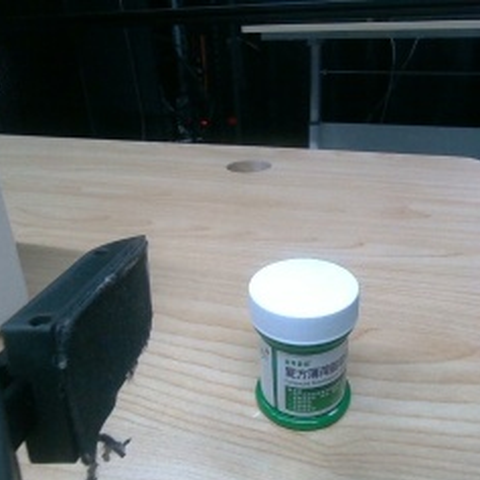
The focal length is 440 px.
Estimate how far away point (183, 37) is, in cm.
193.9
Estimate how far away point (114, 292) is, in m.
0.081
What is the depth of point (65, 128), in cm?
205.3
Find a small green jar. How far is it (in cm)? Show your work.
Position in the image: (302, 290)
Endpoints: (303, 260), (303, 428)
Size in the image = 428 − 260 = 168 px
Real size ≈ 6.5 cm
Depth = focal length × real size ÷ size in the image = 440 × 6.5 ÷ 168 = 17.0 cm
